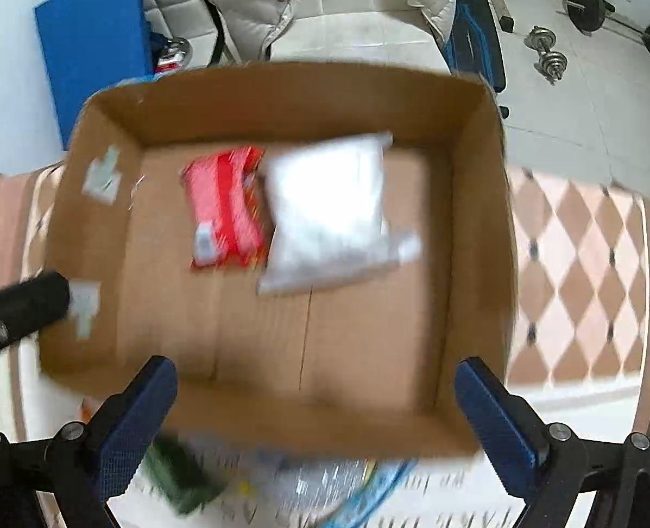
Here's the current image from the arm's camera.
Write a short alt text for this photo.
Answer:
A robot gripper's view looking down into an open box holding two packets.
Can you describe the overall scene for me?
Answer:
An open cardboard container sits on a patterned surface with a couple of packets inside it. Dark gripper fingers with blue pads reach in from the lower corners. Behind it are a pale seat, a tiled floor and some dumbbells.
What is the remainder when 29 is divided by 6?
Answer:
The remainder is 5, because 6 times 4 is 24 and 29 minus 24 is 5.
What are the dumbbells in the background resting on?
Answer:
The tiled floor
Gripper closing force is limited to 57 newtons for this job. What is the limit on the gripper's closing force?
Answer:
The closing force is limited to 57 newtons.
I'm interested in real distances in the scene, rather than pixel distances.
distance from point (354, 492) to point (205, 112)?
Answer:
0.415 m.
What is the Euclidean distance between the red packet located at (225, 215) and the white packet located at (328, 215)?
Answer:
0.101 m.
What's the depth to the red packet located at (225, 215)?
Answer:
0.305 m.
